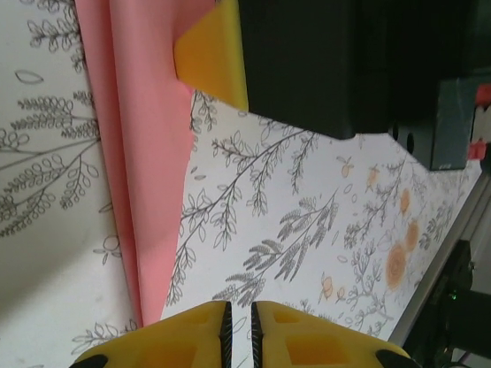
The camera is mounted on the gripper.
How far above or below the gripper's pointing line does the pink paper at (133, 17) sit in the in-hand camera? Answer in a sentence.
That's 2.9 inches up, gripper frame.
Is the pink paper still farther away than 5 inches along the line the tool tip is pointing? Yes or no?
no
Must the jaws be moved left so they line up with the pink paper? Yes or no?
yes
